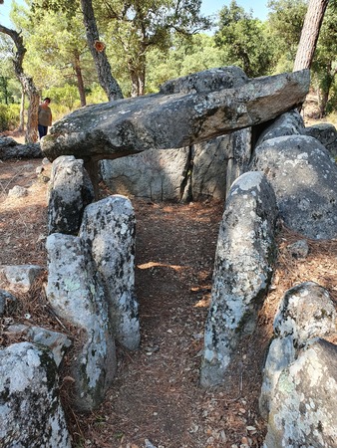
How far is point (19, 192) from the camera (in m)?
5.949
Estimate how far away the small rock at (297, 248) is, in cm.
300.8
